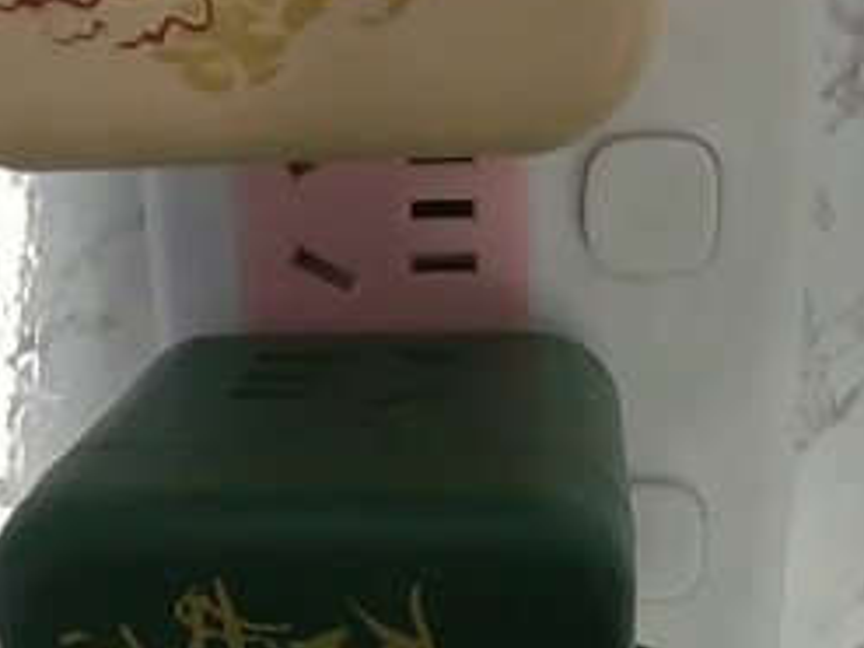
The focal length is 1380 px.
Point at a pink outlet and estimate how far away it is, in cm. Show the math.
Pixel: (351, 246)
Endpoints: (243, 248), (526, 243)
Size in the image = √((526 - 243)² + (248 - 243)²) = 283 px
Physical size ≈ 3.3 cm
Distance = focal length · physical size / size in the image = 1380 · 3.3 / 283 = 16.1 cm
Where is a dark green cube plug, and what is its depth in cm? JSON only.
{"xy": [313, 600], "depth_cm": 11.3}
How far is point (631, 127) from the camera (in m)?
0.151
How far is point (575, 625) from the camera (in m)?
0.111
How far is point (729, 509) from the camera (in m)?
0.171
